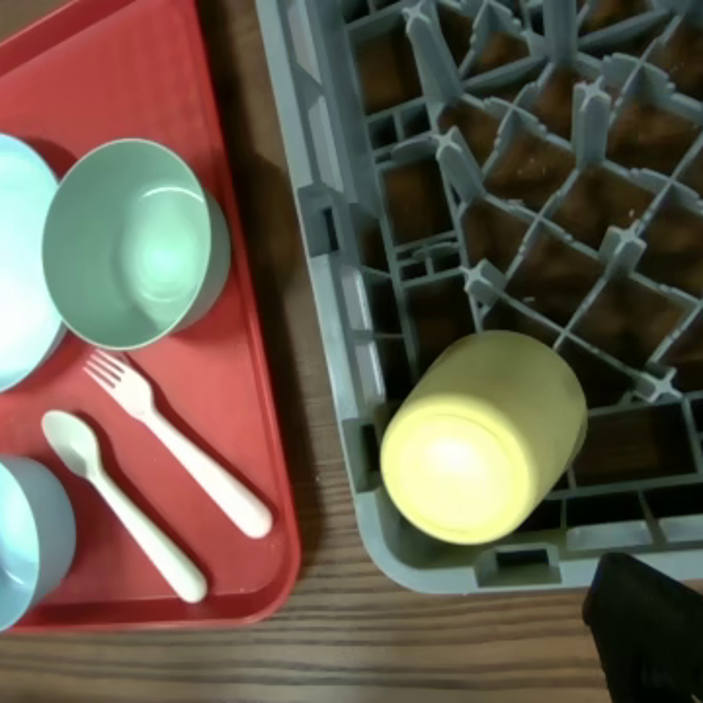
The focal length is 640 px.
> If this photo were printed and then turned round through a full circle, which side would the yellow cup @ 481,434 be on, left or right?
Right.
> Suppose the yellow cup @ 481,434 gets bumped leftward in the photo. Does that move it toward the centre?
Yes.
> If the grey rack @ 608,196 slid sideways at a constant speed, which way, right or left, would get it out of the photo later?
Left.
